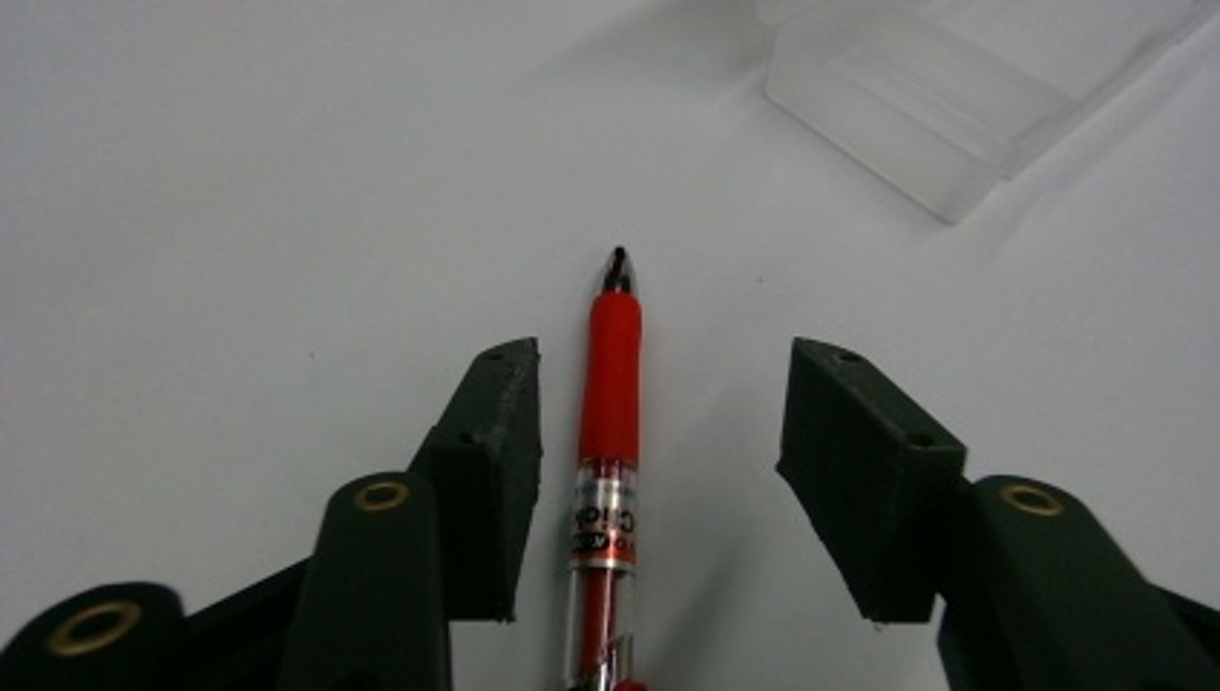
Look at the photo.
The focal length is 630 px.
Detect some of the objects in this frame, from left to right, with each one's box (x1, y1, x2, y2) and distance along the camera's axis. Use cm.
- red pen: [567, 248, 645, 691], 11.3 cm
- clear plastic case: [757, 0, 1220, 222], 19.5 cm

